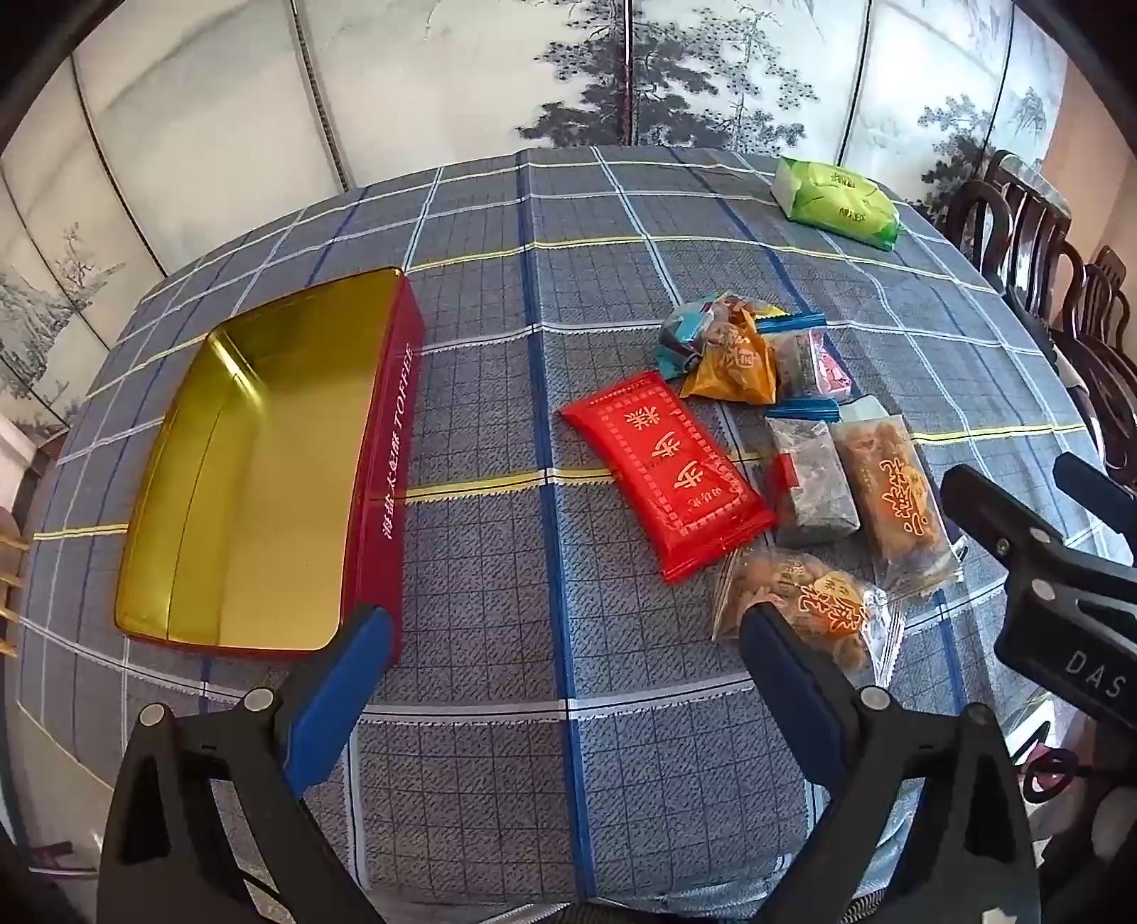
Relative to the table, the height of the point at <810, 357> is 4 centimeters.
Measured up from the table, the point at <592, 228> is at 0 centimeters.
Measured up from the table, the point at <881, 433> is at 3 centimeters.
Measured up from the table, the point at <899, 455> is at 3 centimeters.
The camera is 19 centimeters above the table.
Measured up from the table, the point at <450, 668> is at 0 centimeters.
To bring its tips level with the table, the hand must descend 6 centimeters.
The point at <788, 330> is 4 centimeters above the table.
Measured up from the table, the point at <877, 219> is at 4 centimeters.
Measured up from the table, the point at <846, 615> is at 2 centimeters.
